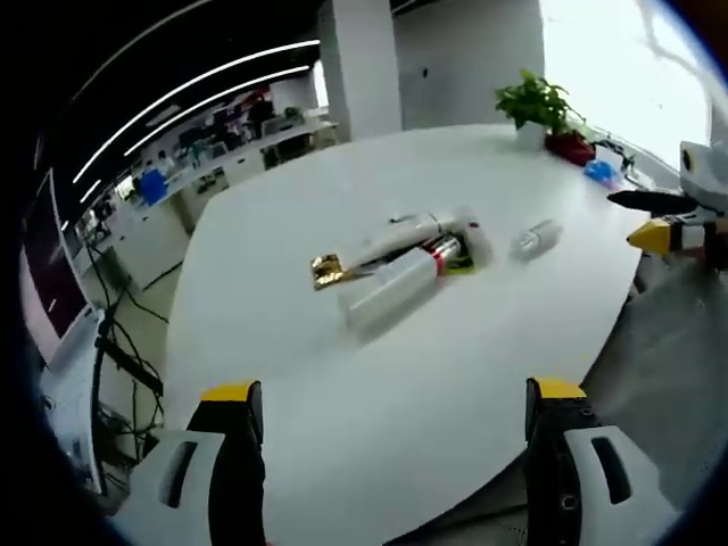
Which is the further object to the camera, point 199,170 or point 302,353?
point 199,170

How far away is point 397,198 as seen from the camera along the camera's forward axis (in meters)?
0.490

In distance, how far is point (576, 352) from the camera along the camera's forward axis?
20.1cm

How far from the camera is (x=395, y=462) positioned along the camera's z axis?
0.532 feet

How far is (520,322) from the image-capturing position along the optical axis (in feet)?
0.802

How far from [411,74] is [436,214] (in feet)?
10.821

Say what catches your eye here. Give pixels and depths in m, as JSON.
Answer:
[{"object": "large white oval table", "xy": [341, 398], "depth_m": 0.211}]

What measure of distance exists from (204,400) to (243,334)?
236 mm

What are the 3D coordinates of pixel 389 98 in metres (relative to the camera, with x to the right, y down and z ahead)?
(0.039, -2.132, 2.242)

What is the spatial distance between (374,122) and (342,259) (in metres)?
2.734

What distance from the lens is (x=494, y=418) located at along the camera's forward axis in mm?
177

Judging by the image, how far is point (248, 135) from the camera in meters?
3.105

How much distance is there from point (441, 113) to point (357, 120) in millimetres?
1093

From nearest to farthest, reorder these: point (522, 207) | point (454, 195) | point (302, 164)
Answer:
point (522, 207)
point (454, 195)
point (302, 164)

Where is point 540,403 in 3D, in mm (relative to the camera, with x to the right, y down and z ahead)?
(61, 49, 72)

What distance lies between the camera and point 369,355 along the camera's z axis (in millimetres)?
243

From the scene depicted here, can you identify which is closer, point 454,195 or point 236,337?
point 236,337

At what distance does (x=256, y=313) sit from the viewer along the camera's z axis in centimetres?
30.2
